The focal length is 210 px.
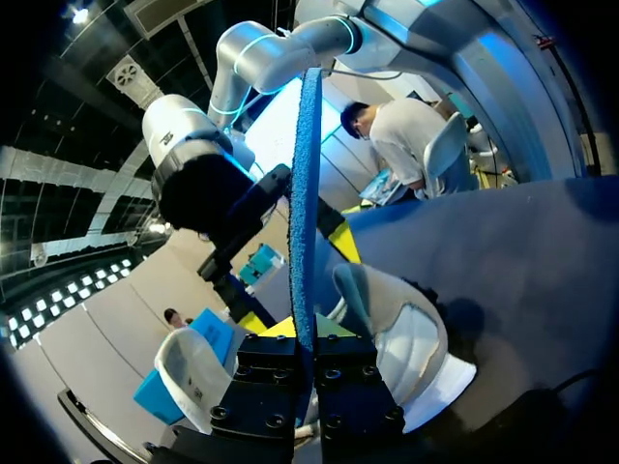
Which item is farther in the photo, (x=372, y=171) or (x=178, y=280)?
(x=178, y=280)

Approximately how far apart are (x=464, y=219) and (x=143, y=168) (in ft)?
17.505

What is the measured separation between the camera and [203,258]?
2406mm

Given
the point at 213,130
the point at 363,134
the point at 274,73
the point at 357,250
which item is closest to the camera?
the point at 357,250

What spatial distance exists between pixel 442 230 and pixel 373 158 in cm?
174.4

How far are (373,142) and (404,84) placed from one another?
7.276 ft

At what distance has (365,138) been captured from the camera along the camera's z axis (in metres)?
0.981

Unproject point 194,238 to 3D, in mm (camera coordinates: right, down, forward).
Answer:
(-1461, 19, 2363)

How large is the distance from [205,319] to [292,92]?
1840 mm

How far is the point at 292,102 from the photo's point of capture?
1564 mm

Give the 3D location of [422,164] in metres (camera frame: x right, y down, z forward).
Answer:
(0.471, -0.297, 0.714)

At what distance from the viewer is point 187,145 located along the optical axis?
0.376 feet

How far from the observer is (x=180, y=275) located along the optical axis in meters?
2.306

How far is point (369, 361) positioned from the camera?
0.221 ft

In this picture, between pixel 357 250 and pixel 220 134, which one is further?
pixel 220 134

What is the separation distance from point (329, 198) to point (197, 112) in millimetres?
1969

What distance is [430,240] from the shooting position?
259 millimetres

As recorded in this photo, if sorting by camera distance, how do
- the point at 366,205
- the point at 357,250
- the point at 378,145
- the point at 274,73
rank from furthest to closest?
the point at 366,205, the point at 378,145, the point at 274,73, the point at 357,250

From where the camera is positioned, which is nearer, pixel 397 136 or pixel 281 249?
pixel 397 136

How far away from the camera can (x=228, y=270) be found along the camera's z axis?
7.12 inches

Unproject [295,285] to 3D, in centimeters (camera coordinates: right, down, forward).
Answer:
(-0.5, 1.8, 7.3)

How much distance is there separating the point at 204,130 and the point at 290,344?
0.219 m

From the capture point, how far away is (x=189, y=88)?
9.620 feet
